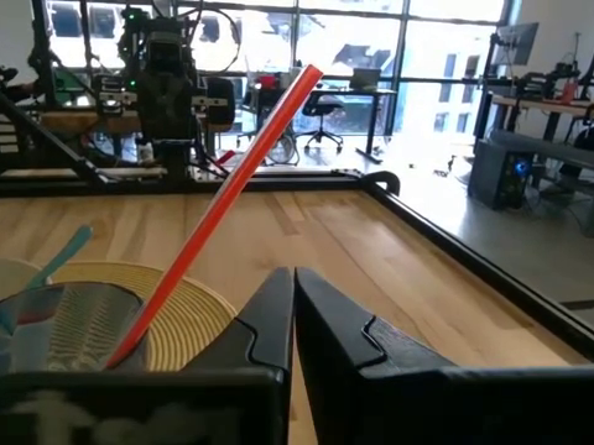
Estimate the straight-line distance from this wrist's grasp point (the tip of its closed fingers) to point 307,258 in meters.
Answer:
0.414

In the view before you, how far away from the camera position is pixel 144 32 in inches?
21.16

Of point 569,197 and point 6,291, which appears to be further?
point 569,197

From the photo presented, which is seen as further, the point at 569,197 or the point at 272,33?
the point at 272,33

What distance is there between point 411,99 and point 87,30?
11.664ft

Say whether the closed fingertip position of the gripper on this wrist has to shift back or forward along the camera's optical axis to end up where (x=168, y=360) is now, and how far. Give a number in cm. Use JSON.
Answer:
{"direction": "forward", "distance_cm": 21.7}

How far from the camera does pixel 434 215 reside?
10.388ft

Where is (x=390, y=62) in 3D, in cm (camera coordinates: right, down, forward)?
(107.5, -186.2, 475.7)

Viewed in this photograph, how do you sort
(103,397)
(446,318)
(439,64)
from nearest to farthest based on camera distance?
(103,397) < (446,318) < (439,64)

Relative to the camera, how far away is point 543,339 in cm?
40.1

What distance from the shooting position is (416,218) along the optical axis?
652 mm

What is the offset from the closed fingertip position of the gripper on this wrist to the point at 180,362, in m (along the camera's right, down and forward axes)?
(-0.098, 0.098, 0.215)

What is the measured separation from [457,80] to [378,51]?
0.935 m

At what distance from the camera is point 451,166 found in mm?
4296

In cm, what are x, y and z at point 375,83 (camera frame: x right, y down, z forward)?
(86.3, -154.8, 454.8)

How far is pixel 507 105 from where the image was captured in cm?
364.1

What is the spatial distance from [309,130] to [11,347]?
473.2 cm

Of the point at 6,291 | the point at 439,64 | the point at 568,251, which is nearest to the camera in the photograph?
the point at 6,291

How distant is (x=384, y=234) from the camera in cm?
61.5

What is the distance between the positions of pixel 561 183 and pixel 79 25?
439.7 cm

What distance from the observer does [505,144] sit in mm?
3397

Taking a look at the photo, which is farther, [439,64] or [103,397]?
[439,64]

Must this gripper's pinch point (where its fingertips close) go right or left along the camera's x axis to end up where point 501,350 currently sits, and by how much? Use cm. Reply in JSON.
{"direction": "right", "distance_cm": 18.3}

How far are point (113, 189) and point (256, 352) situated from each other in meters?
0.717

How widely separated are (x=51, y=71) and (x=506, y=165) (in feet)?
10.494

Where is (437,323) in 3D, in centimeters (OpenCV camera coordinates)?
(13.8, 10.0, 41.3)

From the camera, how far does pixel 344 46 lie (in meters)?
4.601
